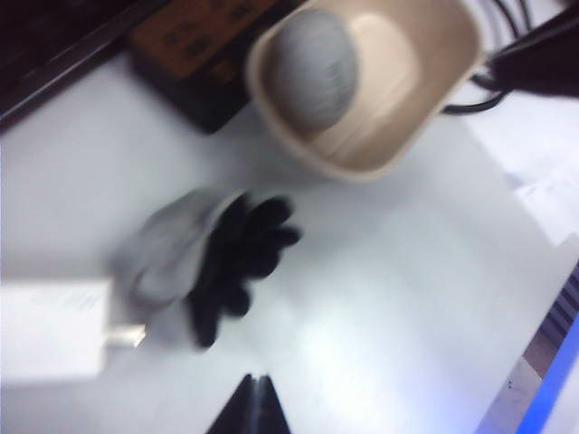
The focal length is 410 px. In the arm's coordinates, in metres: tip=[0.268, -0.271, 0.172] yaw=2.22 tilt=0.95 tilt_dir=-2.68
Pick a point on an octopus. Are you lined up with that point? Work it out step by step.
Octopus: pixel (213, 257)
Where the gripper would land if lowered vertically: (208, 391)
Error right in the picture ≈ -0.010 m
Error up in the picture ≈ 0.055 m
Picture right, in the arm's axes = (cos(yaw), sin(yaw)) = (cos(2.22), sin(2.22)) = (-0.605, 0.797)
Picture up, in the arm's axes = (-sin(yaw), cos(yaw)) = (-0.797, -0.605)
Move = error right · picture right + error up · picture up = -0.010 · (-0.605, 0.797) + 0.055 · (-0.797, -0.605) = (-0.038, -0.041) m
Target = tip + move = (0.268, -0.271) + (-0.038, -0.041) = (0.230, -0.312) m
Length of the move = √((-0.038)² + (-0.041)²) = 0.056 m
Lined up (within 0.02 m)? 0.056 ≥ 0.02, so no
